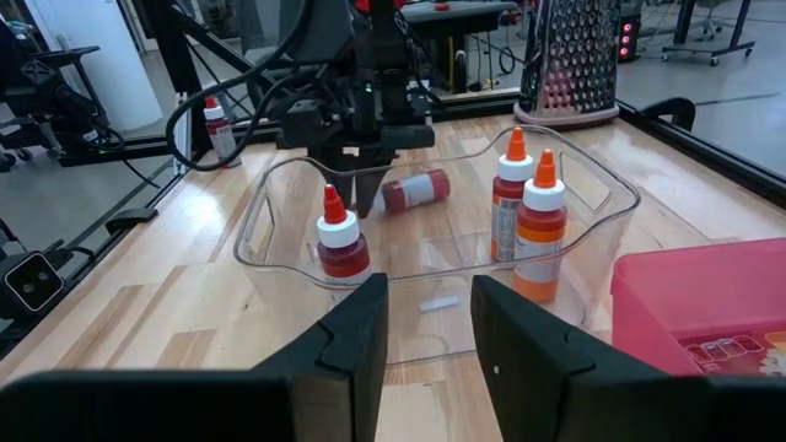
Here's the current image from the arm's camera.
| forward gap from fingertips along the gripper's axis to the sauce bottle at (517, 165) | 19.4 cm |
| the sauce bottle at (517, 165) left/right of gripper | right |
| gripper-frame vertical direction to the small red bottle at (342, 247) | down |
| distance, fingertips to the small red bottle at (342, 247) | 15.3 cm |
